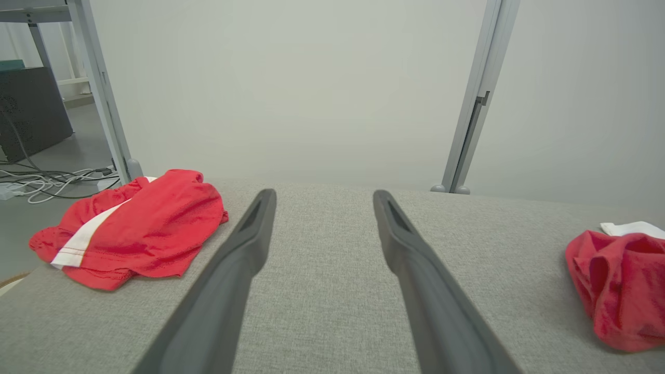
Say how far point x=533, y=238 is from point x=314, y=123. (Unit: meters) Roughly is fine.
About 0.53 meters.
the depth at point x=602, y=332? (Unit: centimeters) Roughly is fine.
Somewhere near 18 centimeters.
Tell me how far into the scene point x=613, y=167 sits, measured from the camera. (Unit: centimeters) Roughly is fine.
It's roughly 65 centimeters from the lens.
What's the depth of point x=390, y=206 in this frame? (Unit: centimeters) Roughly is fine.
Somewhere near 9 centimeters.
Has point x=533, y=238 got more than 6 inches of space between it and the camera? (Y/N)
Y
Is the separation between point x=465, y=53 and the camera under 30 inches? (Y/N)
Y
